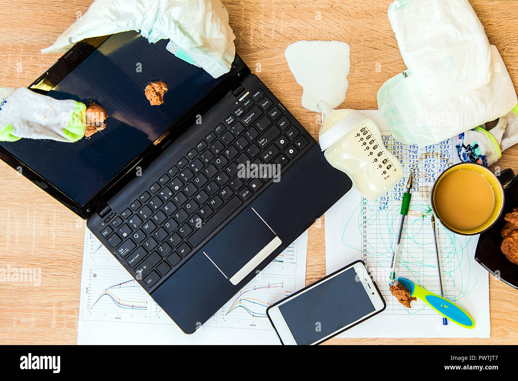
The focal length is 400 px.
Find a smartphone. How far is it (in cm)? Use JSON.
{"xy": [327, 306], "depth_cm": 52.2}
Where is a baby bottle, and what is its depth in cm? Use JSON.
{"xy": [358, 150], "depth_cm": 49.0}
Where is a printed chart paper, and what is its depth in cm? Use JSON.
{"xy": [150, 322], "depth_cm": 53.4}
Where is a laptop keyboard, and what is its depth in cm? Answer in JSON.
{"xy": [202, 188], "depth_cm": 49.7}
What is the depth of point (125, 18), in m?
0.44
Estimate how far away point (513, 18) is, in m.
0.51
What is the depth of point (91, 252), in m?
0.54
